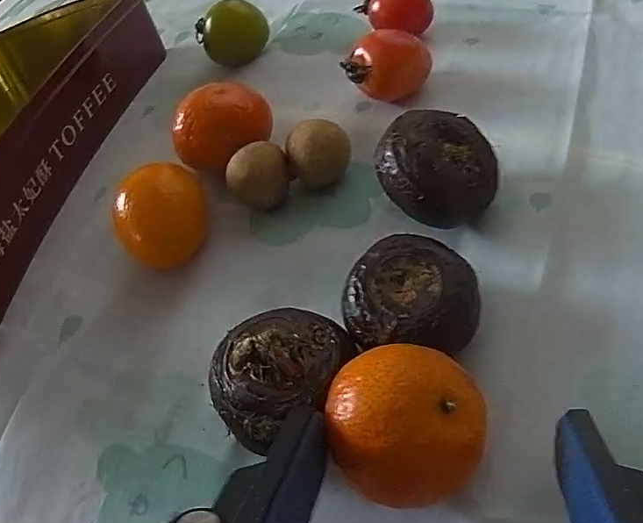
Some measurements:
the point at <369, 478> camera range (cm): 11.1
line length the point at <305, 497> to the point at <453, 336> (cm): 5.8
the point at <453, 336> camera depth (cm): 13.5
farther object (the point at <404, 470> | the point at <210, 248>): point at <210, 248>
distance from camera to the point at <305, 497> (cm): 10.1
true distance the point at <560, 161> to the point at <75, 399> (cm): 19.5
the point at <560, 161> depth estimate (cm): 18.0
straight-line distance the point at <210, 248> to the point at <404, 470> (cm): 11.8
